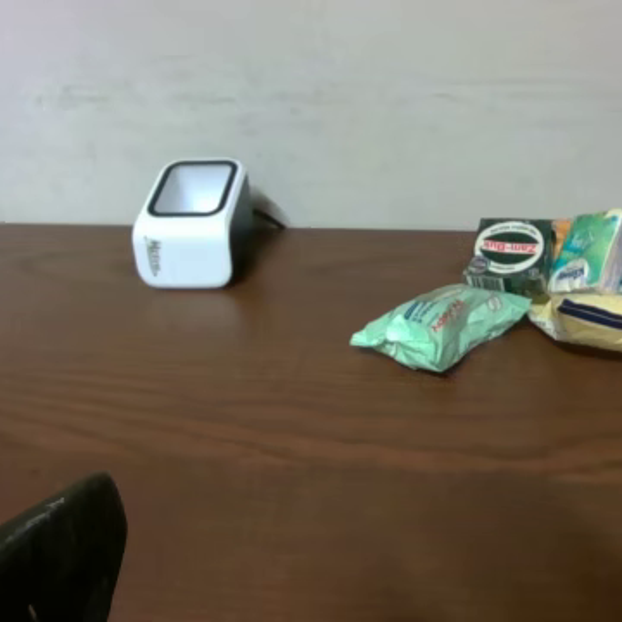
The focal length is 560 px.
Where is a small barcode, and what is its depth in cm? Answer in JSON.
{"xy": [491, 284], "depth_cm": 44.0}
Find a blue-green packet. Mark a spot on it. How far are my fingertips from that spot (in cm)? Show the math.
Where the fingertips would meet: at (394, 514), depth ≈ 9.5 cm
Blue-green packet: at (453, 318), depth ≈ 40.3 cm
Forward = object depth - fingertip depth = 40.3 - 9.5 = 30.8 cm
Right of the fingertips ≈ 4.2 cm
Down from the fingertips ≈ -2.8 cm
Straight-line distance = √(forward² + right² + down²) = √(30.8² + 4.2² + (-2.8)²) = 31.2 cm
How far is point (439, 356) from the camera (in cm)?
37.6
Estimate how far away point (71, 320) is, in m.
0.474
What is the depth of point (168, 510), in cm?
30.1
